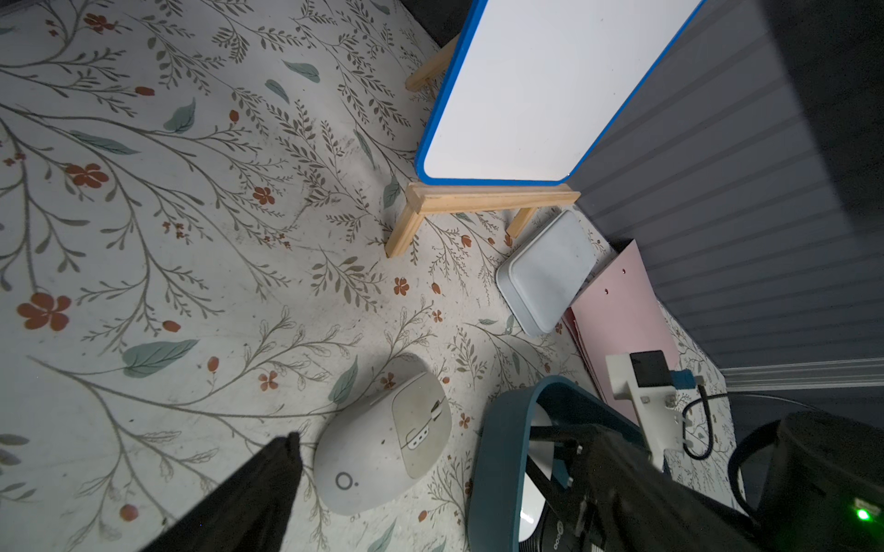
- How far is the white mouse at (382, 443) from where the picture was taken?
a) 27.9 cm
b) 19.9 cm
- b
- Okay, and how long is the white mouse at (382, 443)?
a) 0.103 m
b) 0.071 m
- a
